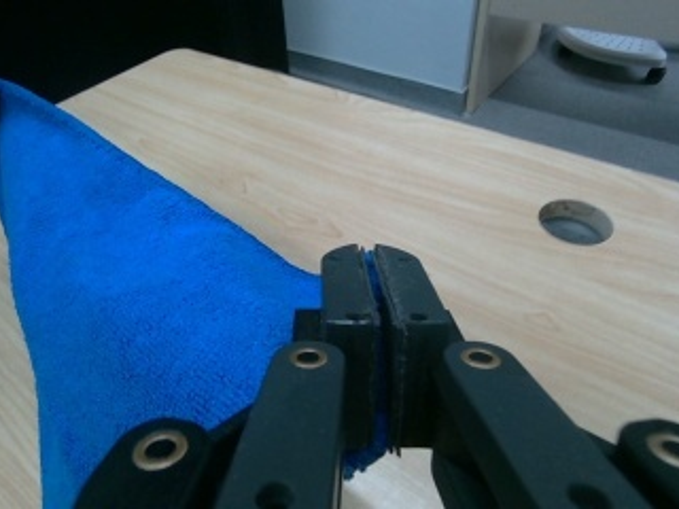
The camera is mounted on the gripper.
1. dist the surface at (202, 60) to the surface at (24, 378), in mm? Just the number.
454
2. Depth estimate for the surface at (618, 253), please. Give it in mm. Just the number.
314
3. Of the surface at (427, 474) and the surface at (198, 170), which one is farther from the camera?
surface at (198, 170)
4. Could you estimate how much farther the surface at (238, 194) is from the camera than the surface at (24, 378), in mm? Just the number.
115
5. Does the camera see the surface at (368, 312) at a greater distance than the surface at (202, 60)? True or false?
False
6. Can you estimate how far the surface at (427, 474) is from the surface at (198, 170), in mm? Just the number.
314
